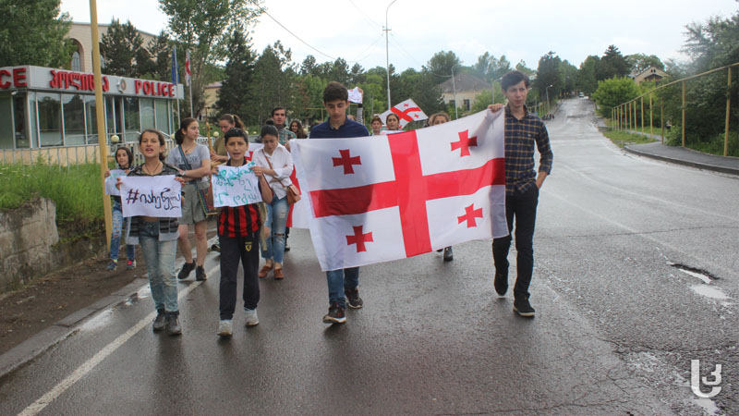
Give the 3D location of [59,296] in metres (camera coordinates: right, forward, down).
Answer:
(-3.48, 6.68, 0.99)

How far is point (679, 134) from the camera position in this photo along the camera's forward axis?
2828cm

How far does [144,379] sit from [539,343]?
115 inches

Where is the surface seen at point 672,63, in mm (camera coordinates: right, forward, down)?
(14283, 27984, -6804)

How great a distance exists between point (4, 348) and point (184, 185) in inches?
111

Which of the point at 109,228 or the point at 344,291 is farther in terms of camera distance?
the point at 109,228

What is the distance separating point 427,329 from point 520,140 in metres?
1.90

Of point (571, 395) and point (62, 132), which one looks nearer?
point (571, 395)

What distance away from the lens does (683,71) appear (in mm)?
26688

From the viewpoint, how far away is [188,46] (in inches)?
2253

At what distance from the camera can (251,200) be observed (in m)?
5.25

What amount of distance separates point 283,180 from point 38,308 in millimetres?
2876

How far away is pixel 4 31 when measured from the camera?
2791 cm

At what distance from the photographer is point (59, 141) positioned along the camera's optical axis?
2536 cm

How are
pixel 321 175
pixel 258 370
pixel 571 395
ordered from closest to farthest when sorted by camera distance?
pixel 571 395
pixel 258 370
pixel 321 175

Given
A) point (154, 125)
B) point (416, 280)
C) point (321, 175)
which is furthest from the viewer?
point (154, 125)

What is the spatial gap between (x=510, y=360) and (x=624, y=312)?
1506 mm

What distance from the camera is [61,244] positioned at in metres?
7.80

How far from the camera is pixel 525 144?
5.44m

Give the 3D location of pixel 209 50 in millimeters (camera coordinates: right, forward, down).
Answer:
(-15298, 56750, -15033)

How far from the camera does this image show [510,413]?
3426mm

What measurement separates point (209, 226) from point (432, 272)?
6.44 m
